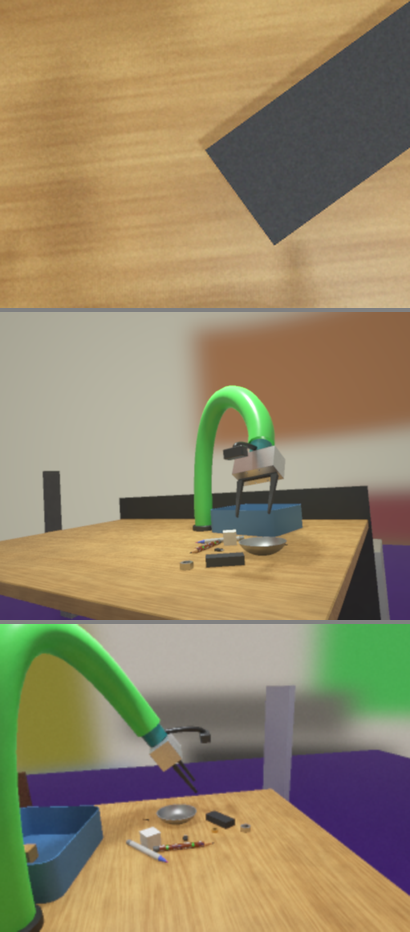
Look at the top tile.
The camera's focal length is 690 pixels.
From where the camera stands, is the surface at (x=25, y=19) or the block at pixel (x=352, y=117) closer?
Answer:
Of the surface at (x=25, y=19) and the block at pixel (x=352, y=117), the one in front from the camera's view is the block at pixel (x=352, y=117).
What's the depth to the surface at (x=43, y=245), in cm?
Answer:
From where the picture was taken, the surface at (x=43, y=245) is about 22.9 cm away.
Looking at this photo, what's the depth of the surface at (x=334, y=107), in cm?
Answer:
Along the camera's viewing axis, the surface at (x=334, y=107) is 20.6 cm out.
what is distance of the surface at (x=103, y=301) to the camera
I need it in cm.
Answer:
Looking through the camera, the surface at (x=103, y=301) is about 22.5 cm away.
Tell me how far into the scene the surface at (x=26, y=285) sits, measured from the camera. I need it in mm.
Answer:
The surface at (x=26, y=285) has a depth from the camera of 228 mm.
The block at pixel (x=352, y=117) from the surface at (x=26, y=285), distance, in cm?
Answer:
The surface at (x=26, y=285) lies at a distance from the block at pixel (x=352, y=117) of about 11.9 cm.
